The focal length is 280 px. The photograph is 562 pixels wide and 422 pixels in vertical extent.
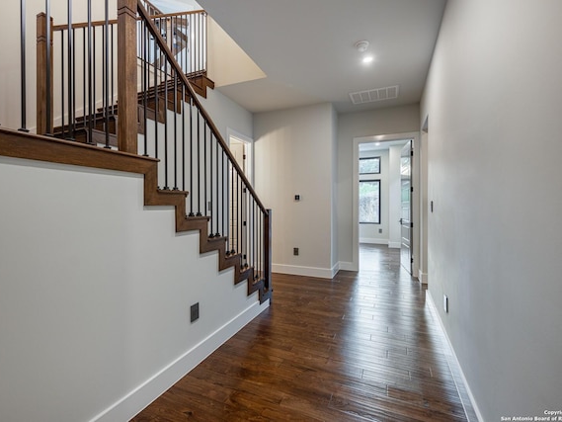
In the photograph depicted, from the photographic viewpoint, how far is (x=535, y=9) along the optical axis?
965 mm

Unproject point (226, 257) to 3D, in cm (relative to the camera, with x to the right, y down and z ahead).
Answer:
(-49, 41, 246)

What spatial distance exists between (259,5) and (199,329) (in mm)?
2623

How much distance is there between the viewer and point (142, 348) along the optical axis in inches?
63.1

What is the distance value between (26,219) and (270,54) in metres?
2.77

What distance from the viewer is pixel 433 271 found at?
3.14 meters

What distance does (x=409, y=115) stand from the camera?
15.1ft

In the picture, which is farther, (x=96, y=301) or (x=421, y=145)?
(x=421, y=145)

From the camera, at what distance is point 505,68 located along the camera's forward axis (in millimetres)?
1210

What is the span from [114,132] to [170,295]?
154 centimetres

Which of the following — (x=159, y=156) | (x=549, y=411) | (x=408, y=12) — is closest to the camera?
(x=549, y=411)

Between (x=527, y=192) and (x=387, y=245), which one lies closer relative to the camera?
(x=527, y=192)

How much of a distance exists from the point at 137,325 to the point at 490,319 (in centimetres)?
183

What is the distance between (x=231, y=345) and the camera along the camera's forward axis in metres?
2.35

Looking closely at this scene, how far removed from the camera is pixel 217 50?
3.82m

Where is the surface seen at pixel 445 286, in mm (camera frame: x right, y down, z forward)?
(1389, 636, 2426)

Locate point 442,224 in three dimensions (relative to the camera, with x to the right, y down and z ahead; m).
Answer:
(1.45, 0.13, 2.58)

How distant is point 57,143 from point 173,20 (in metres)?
3.96

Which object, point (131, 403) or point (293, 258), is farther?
point (293, 258)

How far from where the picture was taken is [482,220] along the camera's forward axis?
4.92 ft

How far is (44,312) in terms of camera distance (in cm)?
114

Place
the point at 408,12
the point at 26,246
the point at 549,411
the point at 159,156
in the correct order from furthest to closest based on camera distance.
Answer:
1. the point at 159,156
2. the point at 408,12
3. the point at 26,246
4. the point at 549,411

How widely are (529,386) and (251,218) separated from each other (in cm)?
393
